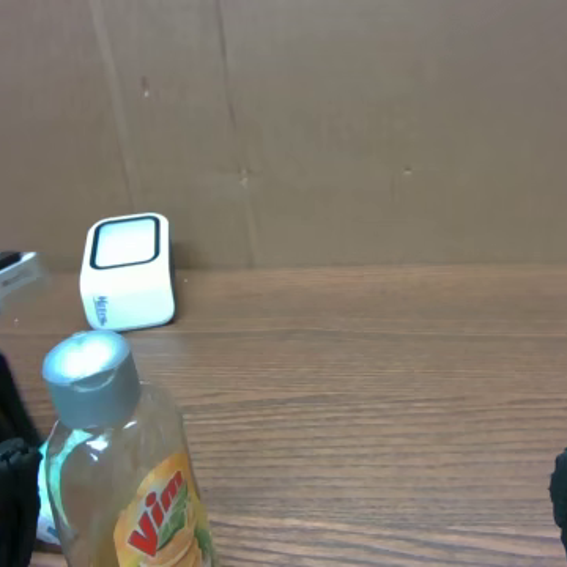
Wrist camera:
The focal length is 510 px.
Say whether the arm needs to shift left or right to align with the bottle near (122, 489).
Left
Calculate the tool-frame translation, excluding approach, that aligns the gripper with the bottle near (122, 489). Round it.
Left: 7 centimetres / down: 8 centimetres
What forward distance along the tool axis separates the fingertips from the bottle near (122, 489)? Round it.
7 centimetres
